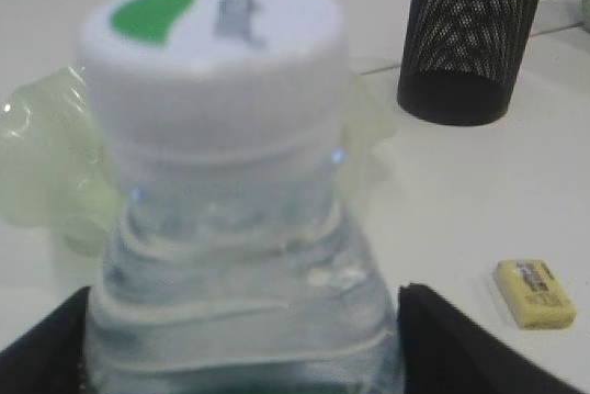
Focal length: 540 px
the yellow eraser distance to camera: 240 millimetres
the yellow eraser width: 26 millimetres
